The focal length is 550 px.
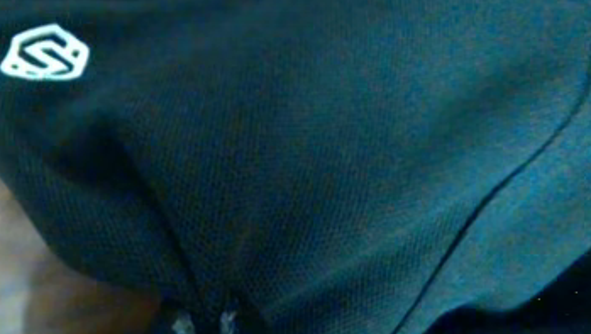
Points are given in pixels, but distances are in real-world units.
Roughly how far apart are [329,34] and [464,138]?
4.5 centimetres

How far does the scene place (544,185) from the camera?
6.56 inches

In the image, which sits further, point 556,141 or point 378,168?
point 556,141

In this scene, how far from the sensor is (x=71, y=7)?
12.9 centimetres

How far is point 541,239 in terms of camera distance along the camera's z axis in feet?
0.565

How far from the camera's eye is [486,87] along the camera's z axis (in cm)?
15.3

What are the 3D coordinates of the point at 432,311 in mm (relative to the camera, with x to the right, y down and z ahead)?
(36, 39, 160)

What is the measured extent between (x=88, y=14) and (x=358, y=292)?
0.097 metres

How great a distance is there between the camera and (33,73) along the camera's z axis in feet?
0.405

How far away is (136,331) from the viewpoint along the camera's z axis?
0.152 metres

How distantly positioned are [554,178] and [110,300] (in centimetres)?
12.9

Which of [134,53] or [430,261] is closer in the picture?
[134,53]

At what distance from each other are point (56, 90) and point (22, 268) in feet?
0.172

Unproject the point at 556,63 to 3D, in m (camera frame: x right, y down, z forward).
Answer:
(0.070, -0.029, 0.160)

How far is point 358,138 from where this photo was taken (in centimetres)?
14.1

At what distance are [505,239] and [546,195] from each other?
0.056 ft

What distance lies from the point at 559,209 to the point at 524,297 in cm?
2.8

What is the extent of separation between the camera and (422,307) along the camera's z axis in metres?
0.157

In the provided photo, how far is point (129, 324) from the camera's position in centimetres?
15.2

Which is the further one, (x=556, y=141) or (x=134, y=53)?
(x=556, y=141)

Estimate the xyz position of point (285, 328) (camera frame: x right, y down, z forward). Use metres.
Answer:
(-0.003, 0.038, 0.136)
